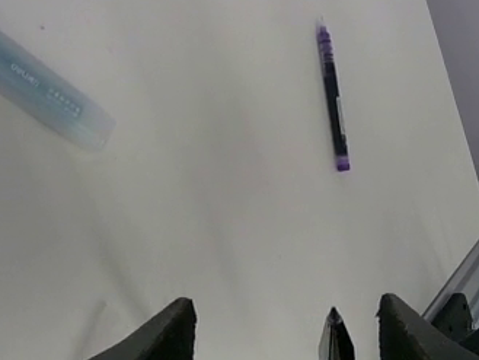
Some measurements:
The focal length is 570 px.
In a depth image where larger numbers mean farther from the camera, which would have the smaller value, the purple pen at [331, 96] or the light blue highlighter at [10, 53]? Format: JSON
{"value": "the light blue highlighter"}
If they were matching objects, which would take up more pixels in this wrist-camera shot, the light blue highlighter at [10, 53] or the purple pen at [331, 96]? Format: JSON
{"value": "the light blue highlighter"}
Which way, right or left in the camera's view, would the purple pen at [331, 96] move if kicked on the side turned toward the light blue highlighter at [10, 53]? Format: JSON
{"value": "right"}
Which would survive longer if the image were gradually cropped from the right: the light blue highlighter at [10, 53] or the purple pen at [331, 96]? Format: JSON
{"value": "the light blue highlighter"}
